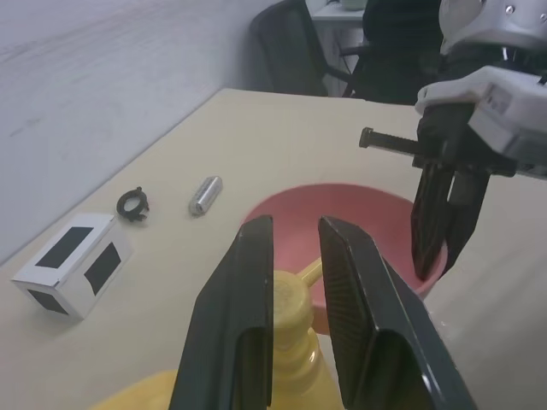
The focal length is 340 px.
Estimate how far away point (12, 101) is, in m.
0.486
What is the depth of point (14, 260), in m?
0.467
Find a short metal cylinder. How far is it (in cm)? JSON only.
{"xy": [205, 194], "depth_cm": 48.1}
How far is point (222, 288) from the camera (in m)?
0.066
